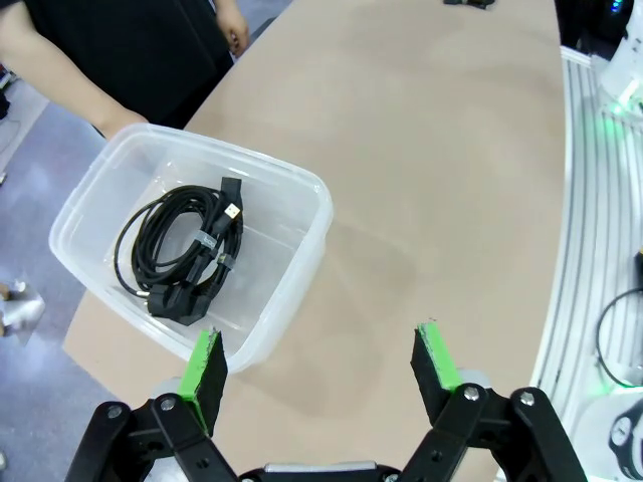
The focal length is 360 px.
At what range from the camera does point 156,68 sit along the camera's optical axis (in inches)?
24.27

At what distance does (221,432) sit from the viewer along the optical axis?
368 mm

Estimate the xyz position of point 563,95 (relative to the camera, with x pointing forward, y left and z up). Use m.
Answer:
(0.494, -0.419, 0.262)

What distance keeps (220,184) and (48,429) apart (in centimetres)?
174.9

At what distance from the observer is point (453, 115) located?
1.642 feet

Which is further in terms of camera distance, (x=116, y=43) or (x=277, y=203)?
(x=116, y=43)

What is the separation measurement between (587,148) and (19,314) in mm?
2558

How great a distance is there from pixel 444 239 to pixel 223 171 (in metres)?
0.280

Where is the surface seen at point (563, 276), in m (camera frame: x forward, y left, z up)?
(0.520, -0.409, -0.050)

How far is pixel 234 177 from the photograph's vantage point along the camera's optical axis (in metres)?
0.423

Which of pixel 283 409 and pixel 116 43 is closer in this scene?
pixel 283 409

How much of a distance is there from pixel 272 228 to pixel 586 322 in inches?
20.54

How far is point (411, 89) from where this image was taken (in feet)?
1.749

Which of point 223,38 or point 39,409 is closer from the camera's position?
point 223,38

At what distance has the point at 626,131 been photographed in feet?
2.000

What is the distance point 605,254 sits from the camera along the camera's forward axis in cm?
51.9

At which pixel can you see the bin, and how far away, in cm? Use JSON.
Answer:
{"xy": [301, 262], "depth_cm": 32.1}

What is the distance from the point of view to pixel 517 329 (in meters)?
0.366
